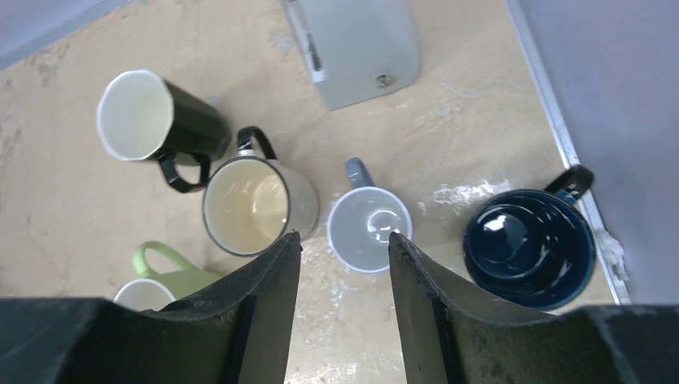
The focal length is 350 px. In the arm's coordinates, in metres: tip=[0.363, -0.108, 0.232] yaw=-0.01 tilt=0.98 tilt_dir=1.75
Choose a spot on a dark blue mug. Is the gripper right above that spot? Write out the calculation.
Dark blue mug: at (529, 239)
Where the gripper would land: (399, 250)
Offset right in the picture ≈ 0.123 m
Offset up in the picture ≈ 0.011 m
Picture right, in the arm's axes = (cos(yaw), sin(yaw)) = (cos(-0.01), sin(-0.01)) = (1.000, -0.010)
Picture up, in the arm's axes = (-sin(yaw), cos(yaw)) = (0.010, 1.000)
Move = offset right × picture right + offset up × picture up = 0.123 × (1.000, -0.010) + 0.011 × (0.010, 1.000) = (0.123, 0.010) m
New position = tip + move = (0.363, -0.108) + (0.123, 0.010) = (0.486, -0.098) m
Length of the move = √(0.123² + 0.010²) = 0.123 m
Lined up (within 0.02 m)? 0.123 ≥ 0.02, so no
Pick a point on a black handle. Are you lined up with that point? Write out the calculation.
Black handle: at (248, 132)
Where the gripper would land: (399, 250)
Offset right in the picture ≈ -0.128 m
Offset up in the picture ≈ 0.110 m
Picture right, in the arm's axes = (cos(yaw), sin(yaw)) = (cos(-0.01), sin(-0.01)) = (1.000, -0.010)
Picture up, in the arm's axes = (-sin(yaw), cos(yaw)) = (0.010, 1.000)
Move = offset right × picture right + offset up × picture up = -0.128 × (1.000, -0.010) + 0.110 × (0.010, 1.000) = (-0.127, 0.111) m
New position = tip + move = (0.363, -0.108) + (-0.127, 0.111) = (0.236, 0.003) m
Length of the move = √((-0.127)² + 0.111²) = 0.169 m
Lined up (within 0.02 m)? 0.169 ≥ 0.02, so no
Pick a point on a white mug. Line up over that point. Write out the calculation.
White mug: at (260, 198)
Where the gripper would land: (399, 250)
Offset right in the picture ≈ -0.154 m
Offset up in the picture ≈ 0.058 m
Picture right, in the arm's axes = (cos(yaw), sin(yaw)) = (cos(-0.01), sin(-0.01)) = (1.000, -0.010)
Picture up, in the arm's axes = (-sin(yaw), cos(yaw)) = (0.010, 1.000)
Move = offset right × picture right + offset up × picture up = -0.154 × (1.000, -0.010) + 0.058 × (0.010, 1.000) = (-0.153, 0.060) m
New position = tip + move = (0.363, -0.108) + (-0.153, 0.060) = (0.210, -0.048) m
Length of the move = √((-0.153)² + 0.060²) = 0.164 m
Lined up before the move (within 0.02 m)? 0.164 ≥ 0.02, so no
